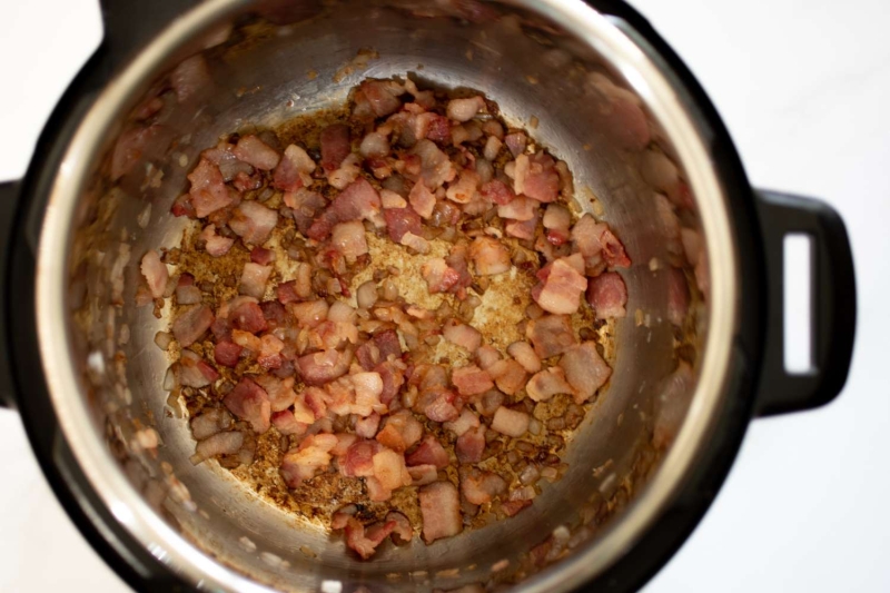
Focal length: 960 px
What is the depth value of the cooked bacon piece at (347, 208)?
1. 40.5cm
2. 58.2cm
1.
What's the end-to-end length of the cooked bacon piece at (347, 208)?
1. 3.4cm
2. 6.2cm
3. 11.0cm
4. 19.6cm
1.
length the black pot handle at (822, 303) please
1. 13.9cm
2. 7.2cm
2.
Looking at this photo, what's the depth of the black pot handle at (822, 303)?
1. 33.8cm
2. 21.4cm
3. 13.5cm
1.
